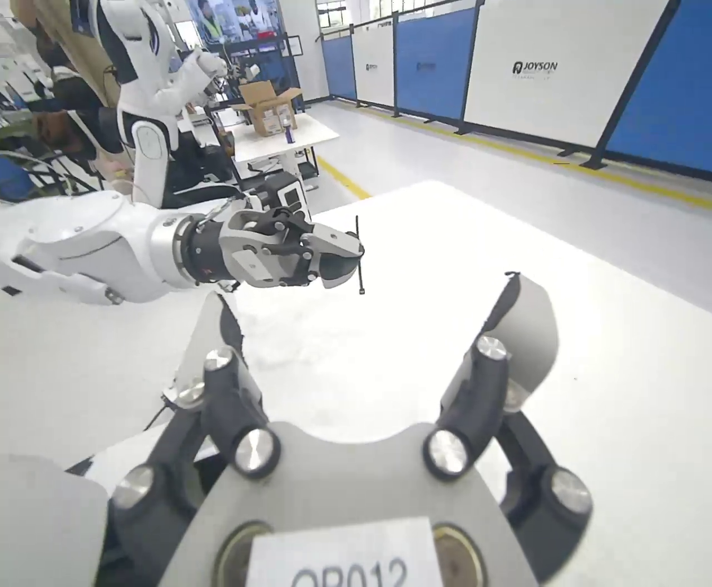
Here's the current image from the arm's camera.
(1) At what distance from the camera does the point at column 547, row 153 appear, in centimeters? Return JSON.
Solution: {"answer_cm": 210}
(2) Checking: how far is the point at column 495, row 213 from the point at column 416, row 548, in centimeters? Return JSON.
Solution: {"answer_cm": 62}
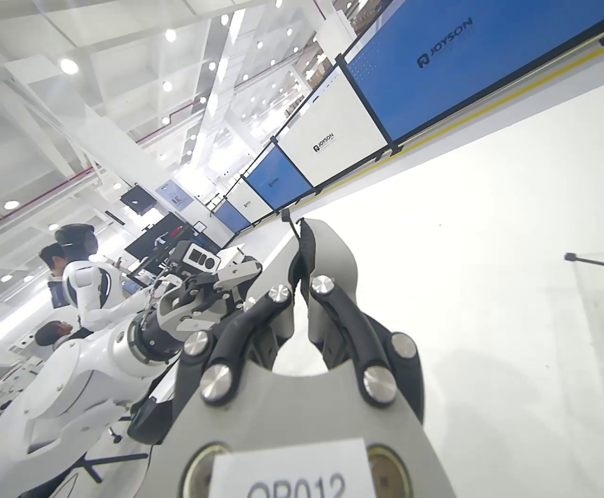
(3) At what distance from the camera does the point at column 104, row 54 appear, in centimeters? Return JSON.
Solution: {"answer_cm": 368}
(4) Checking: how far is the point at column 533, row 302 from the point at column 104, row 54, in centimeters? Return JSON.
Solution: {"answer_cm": 612}
